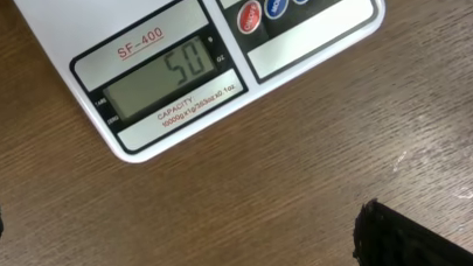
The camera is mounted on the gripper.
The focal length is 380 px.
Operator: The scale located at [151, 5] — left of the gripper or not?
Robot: Yes.
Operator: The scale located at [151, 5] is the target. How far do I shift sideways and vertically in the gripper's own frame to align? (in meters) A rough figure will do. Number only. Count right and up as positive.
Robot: -0.01, 0.03
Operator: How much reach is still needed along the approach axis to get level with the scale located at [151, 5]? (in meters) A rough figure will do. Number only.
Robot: 0.10
